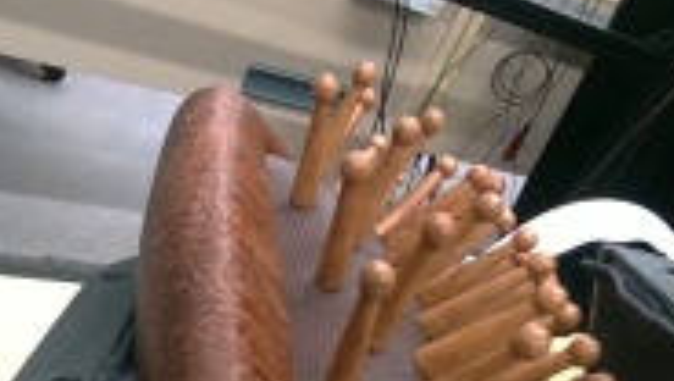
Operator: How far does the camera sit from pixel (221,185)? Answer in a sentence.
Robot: The camera is 7.7 centimeters from pixel (221,185).
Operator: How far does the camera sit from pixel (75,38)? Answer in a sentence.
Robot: The camera is 127.2 centimeters from pixel (75,38).
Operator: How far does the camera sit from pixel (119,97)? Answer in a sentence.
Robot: The camera is 203.3 centimeters from pixel (119,97).
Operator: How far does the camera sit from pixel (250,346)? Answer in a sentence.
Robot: The camera is 6.6 centimeters from pixel (250,346).
